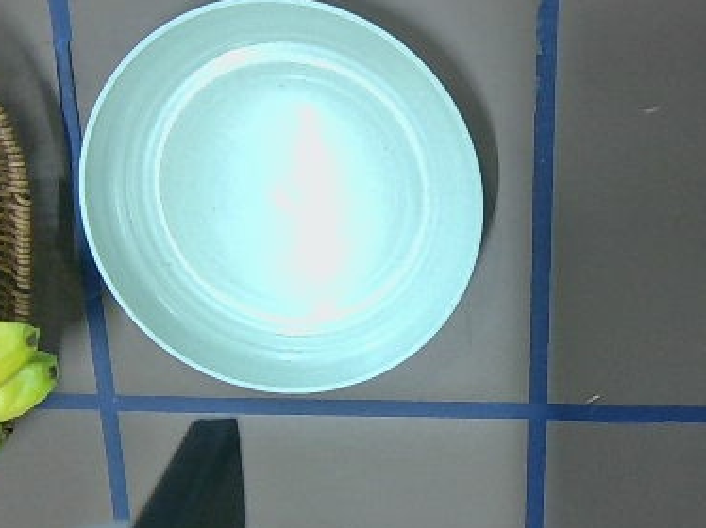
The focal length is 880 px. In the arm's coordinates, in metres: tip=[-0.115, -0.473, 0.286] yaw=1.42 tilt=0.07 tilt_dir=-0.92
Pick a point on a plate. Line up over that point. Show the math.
Plate: at (282, 174)
Going straight down, the gripper lands at: (507, 147)
Error right in the picture ≈ -0.113 m
Error up in the picture ≈ -0.011 m
Picture right, in the arm's axes = (cos(yaw), sin(yaw)) = (cos(1.42), sin(1.42)) = (0.150, 0.989)
Picture up, in the arm's axes = (-sin(yaw), cos(yaw)) = (-0.989, 0.150)
Move = error right × picture right + error up × picture up = -0.113 × (0.150, 0.989) + (-0.011) × (-0.989, 0.150) = (-0.006, -0.113) m
Goal = tip + move = (-0.115, -0.473) + (-0.006, -0.113) = (-0.121, -0.586) m
Length of the move = √((-0.006)² + (-0.113)²) = 0.113 m
Lined up to begin with (within 0.02 m)? 0.113 ≥ 0.02, so no
